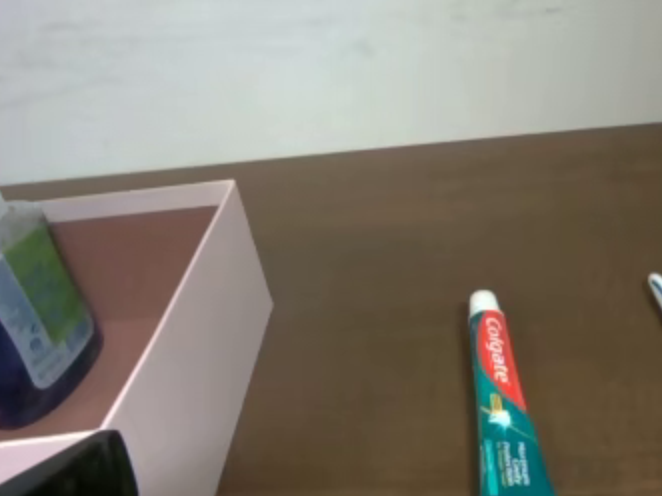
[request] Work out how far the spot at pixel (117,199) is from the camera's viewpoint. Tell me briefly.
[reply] The depth of the spot at pixel (117,199) is 0.405 m.
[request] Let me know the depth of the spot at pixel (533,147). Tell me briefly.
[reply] The camera sees the spot at pixel (533,147) at a depth of 0.574 m.
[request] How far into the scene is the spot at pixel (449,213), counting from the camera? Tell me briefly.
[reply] The spot at pixel (449,213) sits 0.500 m from the camera.
